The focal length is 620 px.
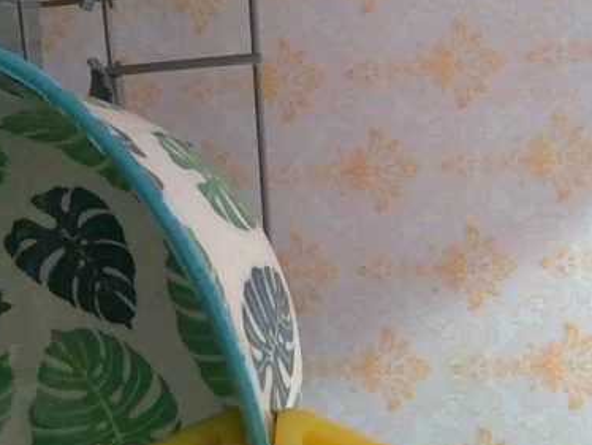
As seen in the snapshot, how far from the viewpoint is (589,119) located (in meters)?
0.42

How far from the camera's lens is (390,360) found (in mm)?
451

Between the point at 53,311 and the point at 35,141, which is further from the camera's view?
the point at 53,311

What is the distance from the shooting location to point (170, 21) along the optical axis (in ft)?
1.51

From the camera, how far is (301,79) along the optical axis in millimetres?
450

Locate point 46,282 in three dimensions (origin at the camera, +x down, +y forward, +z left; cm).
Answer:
(1.5, 15.5, 6.4)

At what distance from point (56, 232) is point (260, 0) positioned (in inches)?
13.53

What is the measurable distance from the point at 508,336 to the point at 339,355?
11.9cm

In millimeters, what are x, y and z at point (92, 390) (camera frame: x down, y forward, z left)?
(42, 152, 51)

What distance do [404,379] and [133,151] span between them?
400 millimetres

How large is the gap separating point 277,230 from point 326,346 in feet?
0.30

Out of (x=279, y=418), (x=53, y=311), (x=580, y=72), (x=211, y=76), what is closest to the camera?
(x=279, y=418)

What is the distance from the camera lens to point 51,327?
0.16 metres

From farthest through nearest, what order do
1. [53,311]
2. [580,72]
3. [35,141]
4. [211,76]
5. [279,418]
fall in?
[211,76] → [580,72] → [53,311] → [35,141] → [279,418]

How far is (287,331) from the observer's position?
0.10m

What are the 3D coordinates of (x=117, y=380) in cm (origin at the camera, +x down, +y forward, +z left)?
(3.9, 15.1, 4.4)

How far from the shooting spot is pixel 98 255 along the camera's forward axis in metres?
0.15

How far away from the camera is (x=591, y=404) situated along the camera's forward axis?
1.420 feet

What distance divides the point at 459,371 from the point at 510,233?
0.339ft

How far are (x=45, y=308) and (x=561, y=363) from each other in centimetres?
37.9

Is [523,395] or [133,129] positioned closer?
[133,129]

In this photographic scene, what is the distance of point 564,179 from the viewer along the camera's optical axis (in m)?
0.43

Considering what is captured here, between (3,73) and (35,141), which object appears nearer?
(3,73)
